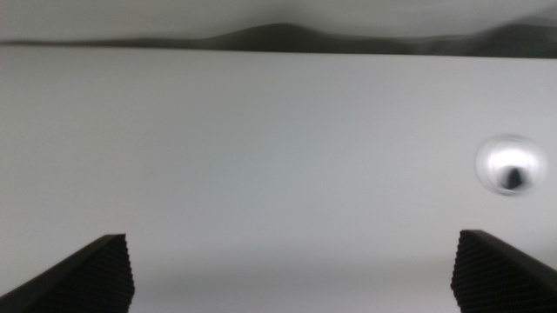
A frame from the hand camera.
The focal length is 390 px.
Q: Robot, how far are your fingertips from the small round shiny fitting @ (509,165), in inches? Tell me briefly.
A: Approximately 12.6 in.
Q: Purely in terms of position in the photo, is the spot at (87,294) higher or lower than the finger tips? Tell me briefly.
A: In the photo, the spot at (87,294) appears lower than the finger tips.
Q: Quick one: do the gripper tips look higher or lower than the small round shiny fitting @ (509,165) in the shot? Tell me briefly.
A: The gripper tips are lower in the shot.
